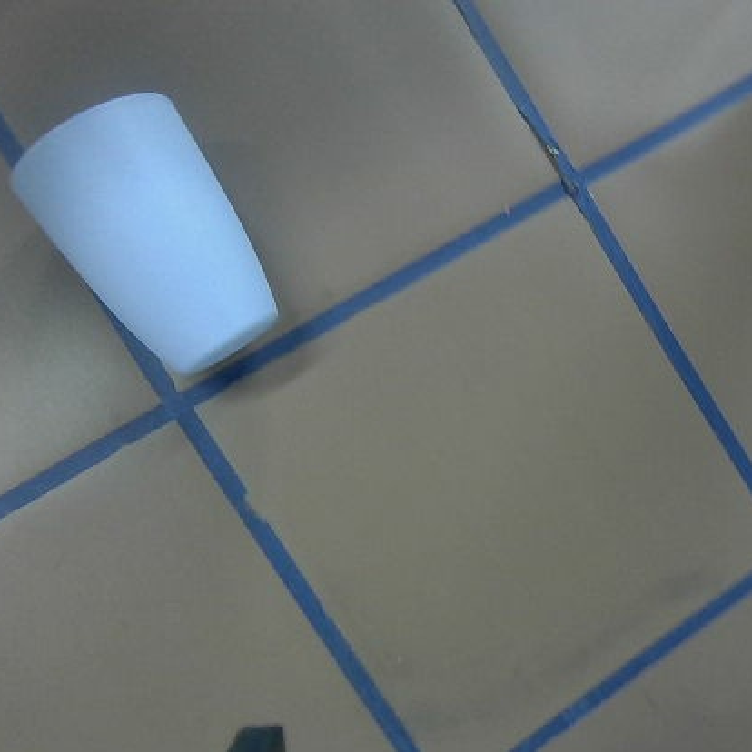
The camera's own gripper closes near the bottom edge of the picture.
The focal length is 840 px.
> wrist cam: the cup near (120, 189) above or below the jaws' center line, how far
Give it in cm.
up: 14.2 cm
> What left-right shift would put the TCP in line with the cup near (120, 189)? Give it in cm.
left: 15.9 cm
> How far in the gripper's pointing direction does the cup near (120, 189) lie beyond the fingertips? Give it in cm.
20.2 cm
